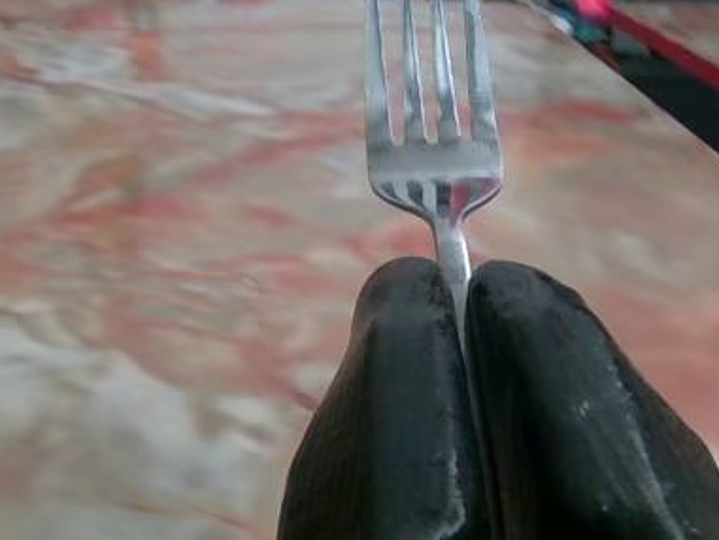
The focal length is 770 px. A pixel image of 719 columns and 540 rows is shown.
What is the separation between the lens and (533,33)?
70.4 cm

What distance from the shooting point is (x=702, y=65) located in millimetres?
648

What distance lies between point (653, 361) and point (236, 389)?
0.471 ft

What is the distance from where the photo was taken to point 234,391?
241mm

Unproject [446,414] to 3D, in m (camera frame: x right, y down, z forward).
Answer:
(0.007, 0.012, 0.066)

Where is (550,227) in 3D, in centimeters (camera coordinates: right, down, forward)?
(8.7, -2.0, 34.7)

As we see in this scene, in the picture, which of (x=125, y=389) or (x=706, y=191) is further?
(x=706, y=191)

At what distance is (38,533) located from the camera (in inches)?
7.63

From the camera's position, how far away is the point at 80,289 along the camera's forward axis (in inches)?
11.36

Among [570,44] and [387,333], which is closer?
[387,333]

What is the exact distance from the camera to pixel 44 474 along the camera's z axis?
21.0cm

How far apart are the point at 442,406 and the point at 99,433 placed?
0.598 ft

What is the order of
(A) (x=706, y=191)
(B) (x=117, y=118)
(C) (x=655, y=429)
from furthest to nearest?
(B) (x=117, y=118) > (A) (x=706, y=191) > (C) (x=655, y=429)

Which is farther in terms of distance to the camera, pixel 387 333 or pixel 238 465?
pixel 238 465

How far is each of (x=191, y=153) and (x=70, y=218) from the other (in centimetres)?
8.8

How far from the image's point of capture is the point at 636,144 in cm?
45.0

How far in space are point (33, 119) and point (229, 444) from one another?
30.2cm

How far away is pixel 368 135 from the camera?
13.7 centimetres

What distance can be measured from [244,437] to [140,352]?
56mm

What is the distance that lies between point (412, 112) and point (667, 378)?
0.534 ft

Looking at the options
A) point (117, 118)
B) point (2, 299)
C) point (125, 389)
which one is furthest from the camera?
point (117, 118)

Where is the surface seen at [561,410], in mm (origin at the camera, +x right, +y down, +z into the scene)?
(17, 12, 66)

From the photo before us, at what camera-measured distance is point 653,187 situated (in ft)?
1.295
